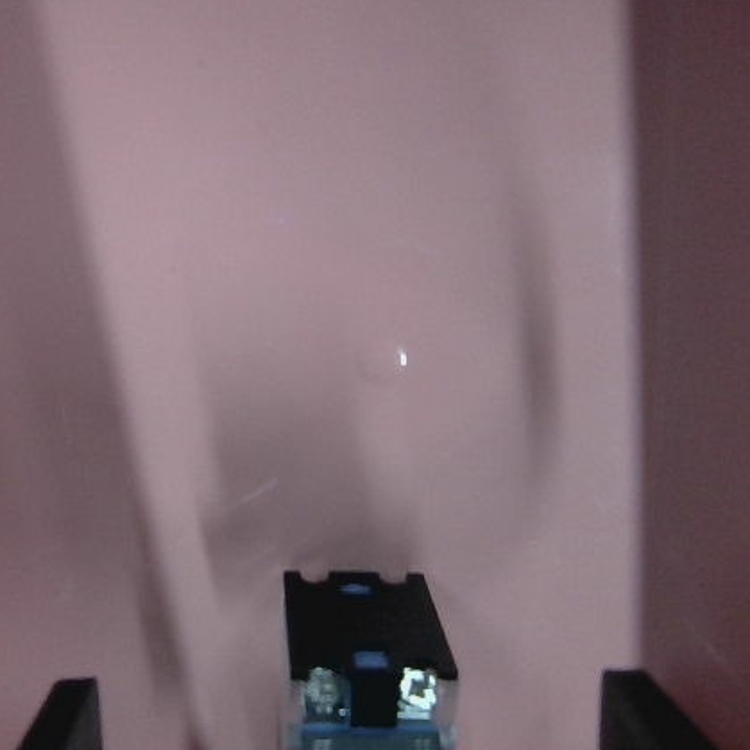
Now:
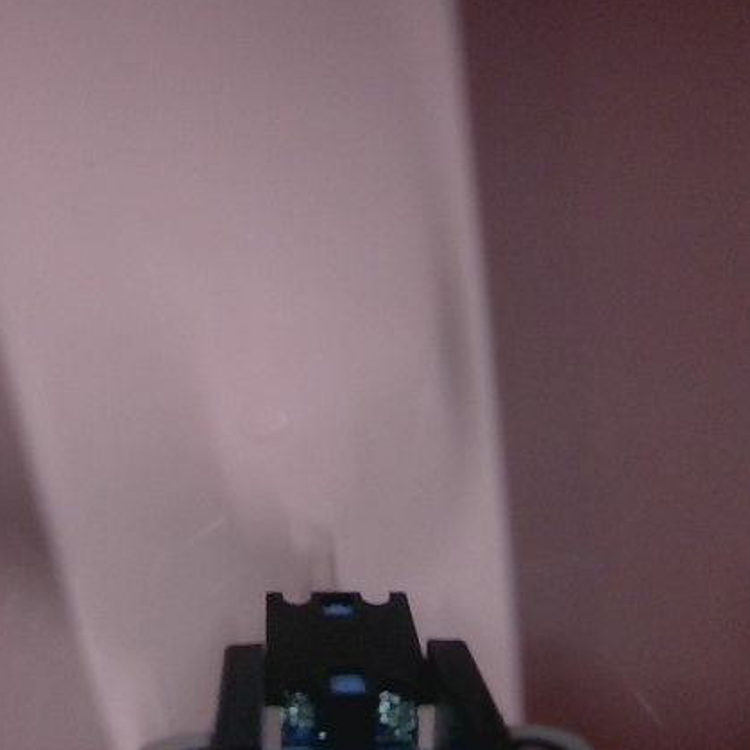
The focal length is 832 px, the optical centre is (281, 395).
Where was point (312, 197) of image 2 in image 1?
[453, 97]
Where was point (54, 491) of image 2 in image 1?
[148, 430]
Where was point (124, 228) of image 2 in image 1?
[239, 129]
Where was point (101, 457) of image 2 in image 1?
[201, 392]
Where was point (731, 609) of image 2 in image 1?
out of view
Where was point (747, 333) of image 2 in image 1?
out of view
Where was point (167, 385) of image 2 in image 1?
[278, 313]
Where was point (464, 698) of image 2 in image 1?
on the gripper
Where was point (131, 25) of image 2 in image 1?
out of view
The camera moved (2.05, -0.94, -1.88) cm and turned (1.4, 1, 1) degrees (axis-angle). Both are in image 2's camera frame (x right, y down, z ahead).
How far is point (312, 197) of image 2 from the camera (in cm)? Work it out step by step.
Same point in image 1: (453, 97)
Lens distortion: small
Corrected for the turn = (453, 97) rotated by (-1.4, -1, -1) degrees = (432, 118)
Parallax in x = 432 - 312 = 120 px
Pixels from centre = 432 - 281 = 151 px
Depth = (focal length · move right - pixels from centre · move ahead) / parallax = (832 · 2.05 - 151 · (-1.88)) / 120 = (1705.6 - (-283.88)) / 120 = 1989.48 / 120 = 16.6 cm
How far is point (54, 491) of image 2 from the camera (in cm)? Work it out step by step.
Same point in image 1: (148, 430)
Lens distortion: small
Corrected for the turn = (148, 430) rotated by (-1.4, -1, -1) degrees = (134, 453)
Parallax in x = 134 - 54 = 80 px
Pixels from centre = 134 - 281 = -147 px
Depth = (focal length · move right - pixels from centre · move ahead) / parallax = (832 · 2.05 - (-147) · (-1.88)) / 80 = (1705.6 - 276.36) / 80 = 1429.24 / 80 = 17.9 cm
